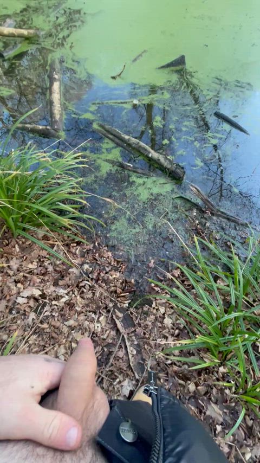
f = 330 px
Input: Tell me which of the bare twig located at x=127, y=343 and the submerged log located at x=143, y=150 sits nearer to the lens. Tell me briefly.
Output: The bare twig.
